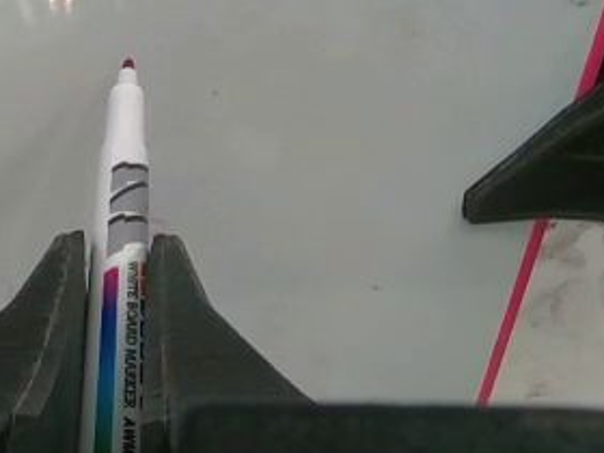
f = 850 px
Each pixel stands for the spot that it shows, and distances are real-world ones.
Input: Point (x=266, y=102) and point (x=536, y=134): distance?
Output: About 4.0 inches, straight-line.
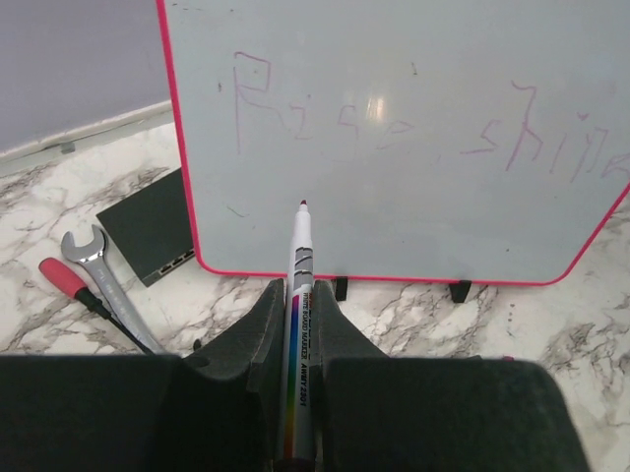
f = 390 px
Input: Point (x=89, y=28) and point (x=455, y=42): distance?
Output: About 15.6 inches, straight-line.
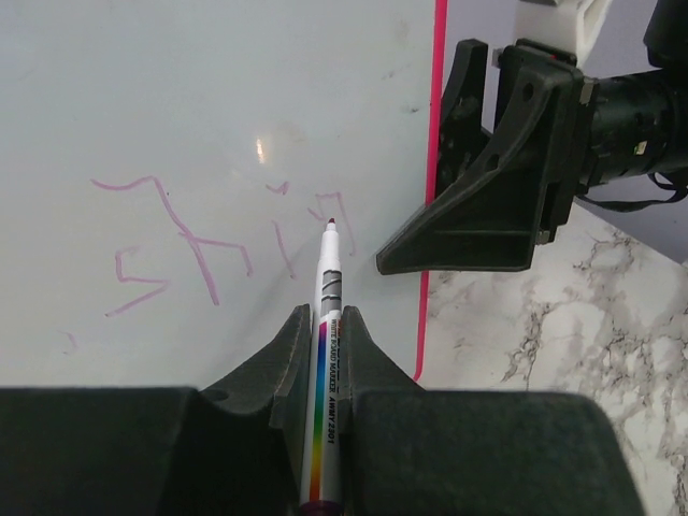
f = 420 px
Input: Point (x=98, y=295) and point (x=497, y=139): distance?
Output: About 7.7 inches, straight-line.
